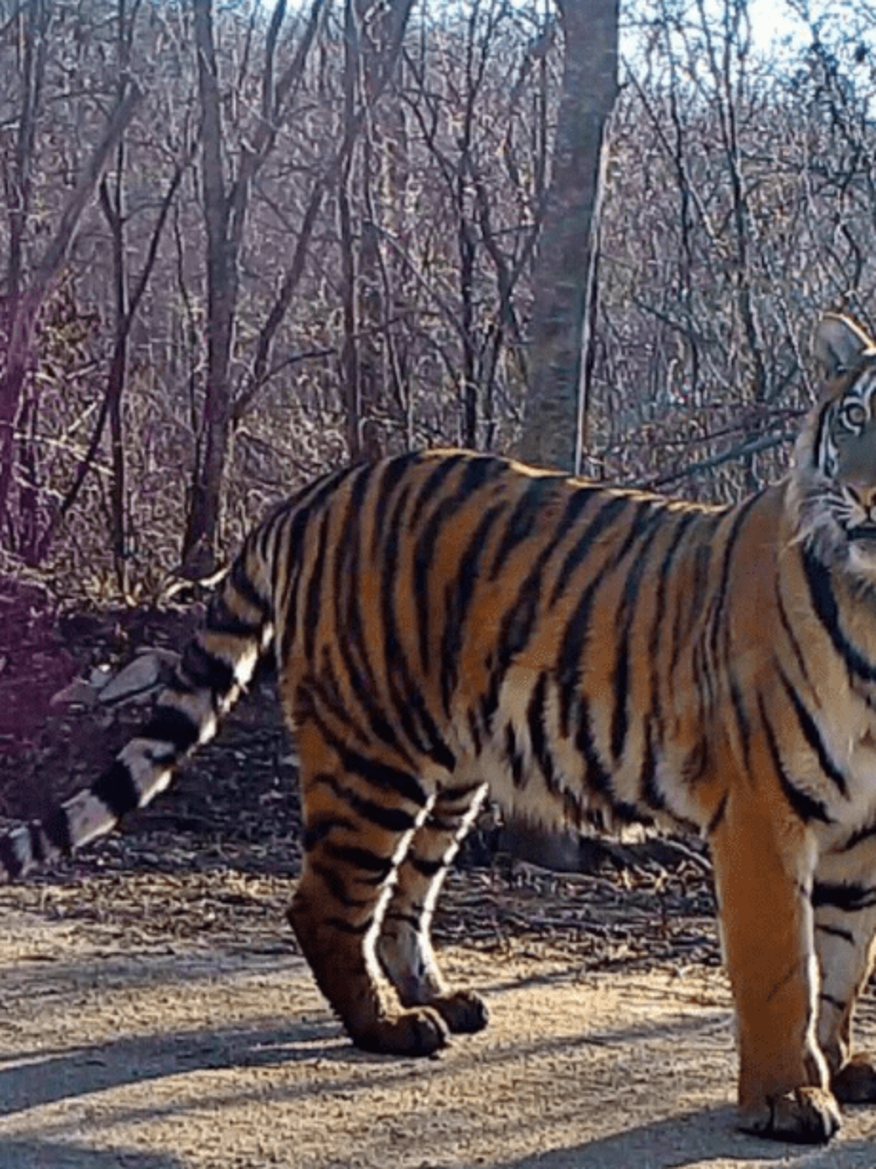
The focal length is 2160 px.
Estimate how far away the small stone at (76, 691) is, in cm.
1132.8
